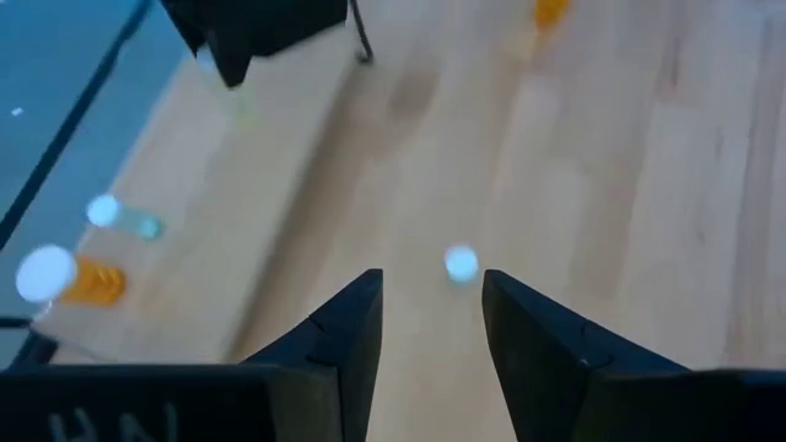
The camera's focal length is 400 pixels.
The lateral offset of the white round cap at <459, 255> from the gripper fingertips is 43 mm to the right.
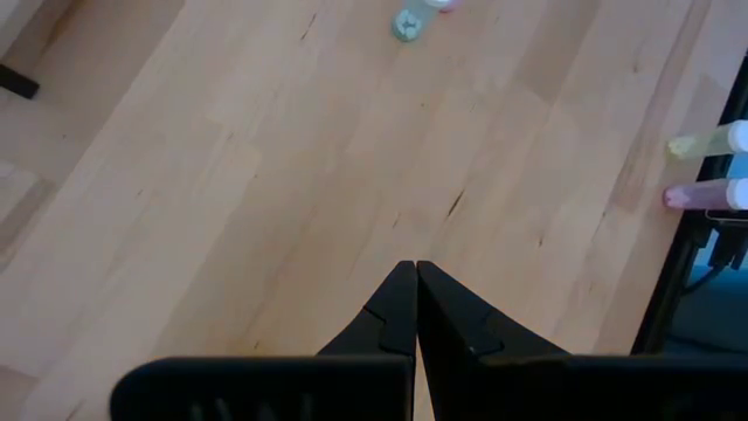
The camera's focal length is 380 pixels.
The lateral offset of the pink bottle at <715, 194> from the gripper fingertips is 287 mm to the right.
